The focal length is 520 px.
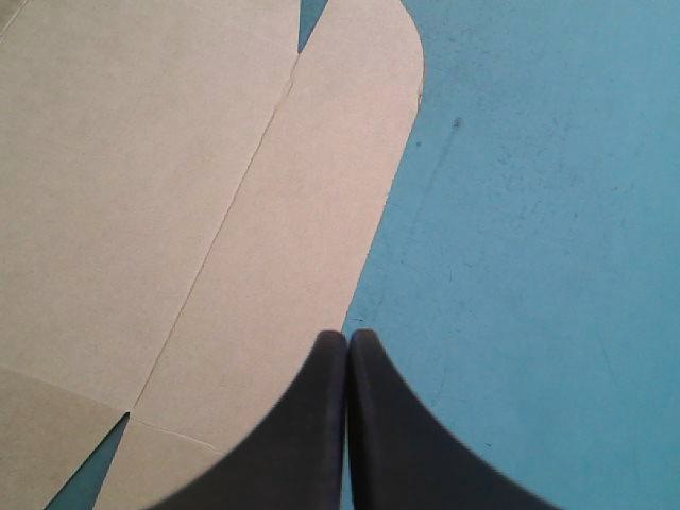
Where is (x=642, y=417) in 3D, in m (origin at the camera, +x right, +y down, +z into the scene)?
(0.206, 0.127, 0.360)

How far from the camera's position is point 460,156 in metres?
0.40

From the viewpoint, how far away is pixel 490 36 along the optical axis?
43.9cm

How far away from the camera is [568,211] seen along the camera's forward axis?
0.40m

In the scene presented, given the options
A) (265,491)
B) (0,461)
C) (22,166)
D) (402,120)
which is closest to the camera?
(265,491)

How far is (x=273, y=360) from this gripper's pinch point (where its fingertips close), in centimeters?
21.6

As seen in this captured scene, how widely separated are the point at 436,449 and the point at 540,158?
375mm

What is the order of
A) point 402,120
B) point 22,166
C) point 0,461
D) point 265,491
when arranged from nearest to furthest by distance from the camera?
point 265,491
point 0,461
point 22,166
point 402,120

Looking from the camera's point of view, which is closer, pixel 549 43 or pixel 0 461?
pixel 0 461

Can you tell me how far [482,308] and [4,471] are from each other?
300mm

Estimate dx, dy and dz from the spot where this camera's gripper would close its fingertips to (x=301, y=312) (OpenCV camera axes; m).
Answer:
(-0.026, 0.022, 0.219)

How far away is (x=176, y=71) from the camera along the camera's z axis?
14.92 inches

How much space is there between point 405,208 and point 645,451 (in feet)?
0.74

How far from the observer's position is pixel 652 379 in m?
0.37

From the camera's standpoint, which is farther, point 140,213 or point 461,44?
point 461,44

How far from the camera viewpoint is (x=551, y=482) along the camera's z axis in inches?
13.22

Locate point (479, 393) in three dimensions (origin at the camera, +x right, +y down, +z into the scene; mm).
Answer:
(92, 107, 346)

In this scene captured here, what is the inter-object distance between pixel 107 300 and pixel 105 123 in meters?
0.12

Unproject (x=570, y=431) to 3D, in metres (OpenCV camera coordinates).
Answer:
(0.152, 0.133, 0.348)

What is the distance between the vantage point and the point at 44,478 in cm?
28.7

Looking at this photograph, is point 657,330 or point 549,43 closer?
point 657,330

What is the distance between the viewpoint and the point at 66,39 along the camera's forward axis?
0.37 metres

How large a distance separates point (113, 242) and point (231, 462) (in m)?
0.29

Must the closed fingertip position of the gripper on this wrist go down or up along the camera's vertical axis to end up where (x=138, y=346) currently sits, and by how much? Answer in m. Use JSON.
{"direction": "down", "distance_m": 0.038}

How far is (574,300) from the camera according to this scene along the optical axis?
1.240 feet

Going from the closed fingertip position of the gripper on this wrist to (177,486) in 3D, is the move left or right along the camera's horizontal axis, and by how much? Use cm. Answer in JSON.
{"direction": "left", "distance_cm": 9.2}

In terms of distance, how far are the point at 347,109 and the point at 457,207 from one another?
0.11 meters
